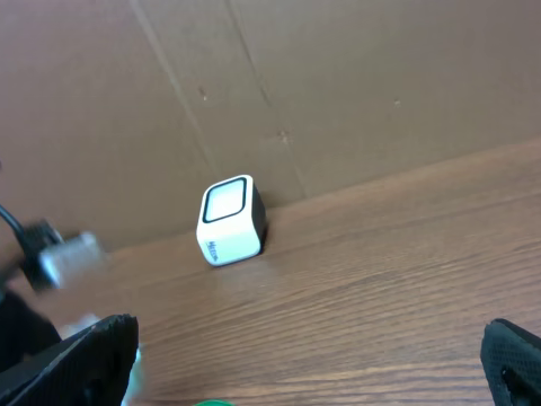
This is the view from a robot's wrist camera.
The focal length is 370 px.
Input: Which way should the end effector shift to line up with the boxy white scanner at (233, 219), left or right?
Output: That's left.
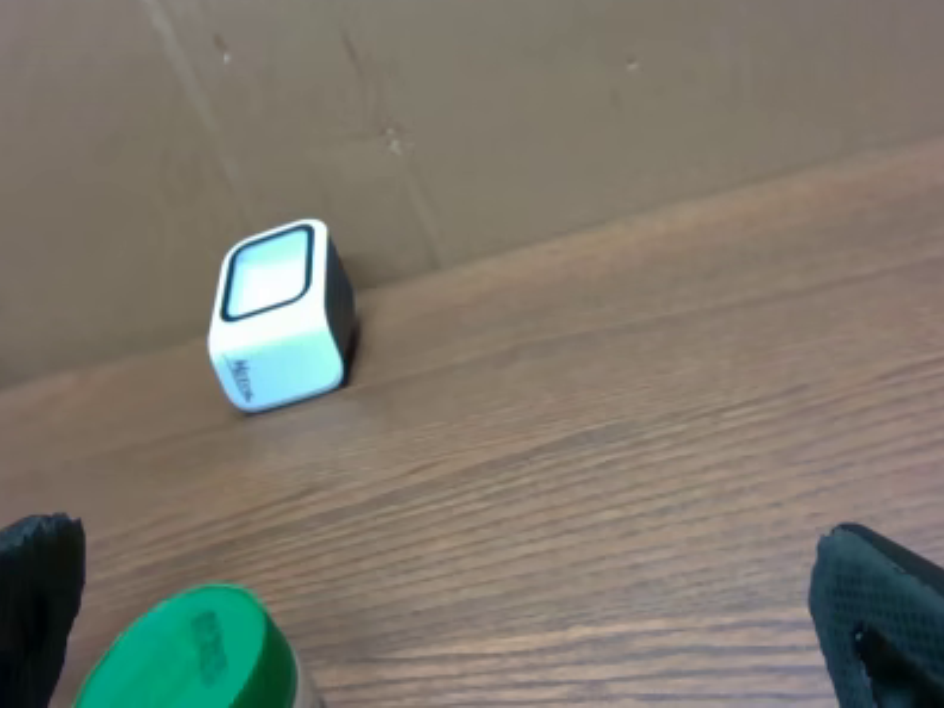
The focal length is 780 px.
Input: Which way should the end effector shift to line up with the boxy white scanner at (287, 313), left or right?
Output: That's left.
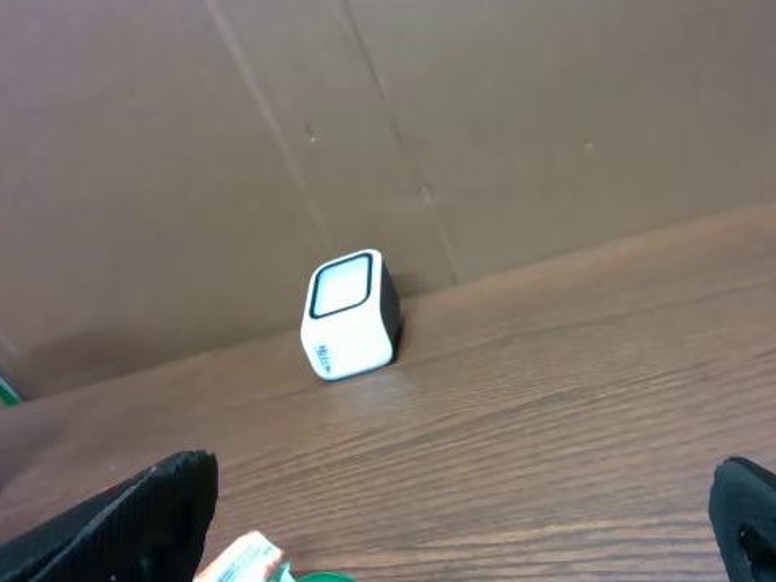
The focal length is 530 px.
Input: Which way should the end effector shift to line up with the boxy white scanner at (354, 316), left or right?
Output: That's left.
